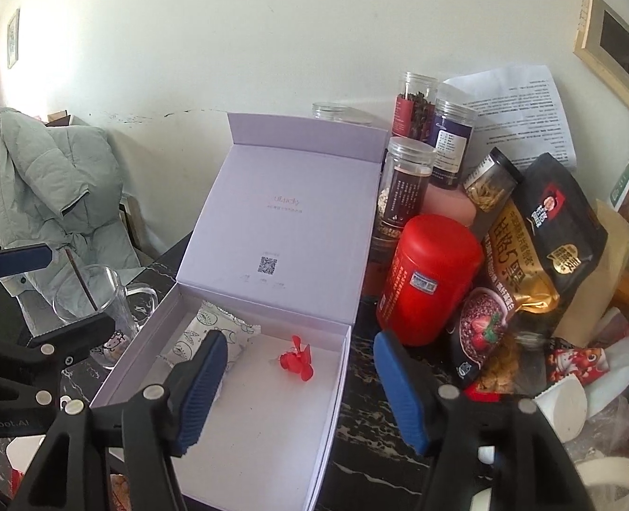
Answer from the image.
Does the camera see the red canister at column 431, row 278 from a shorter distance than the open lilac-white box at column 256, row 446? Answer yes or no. No
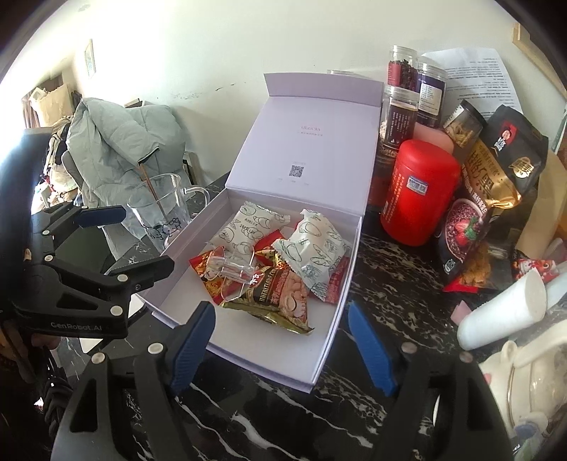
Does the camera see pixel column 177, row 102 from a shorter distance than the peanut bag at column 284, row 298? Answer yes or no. No
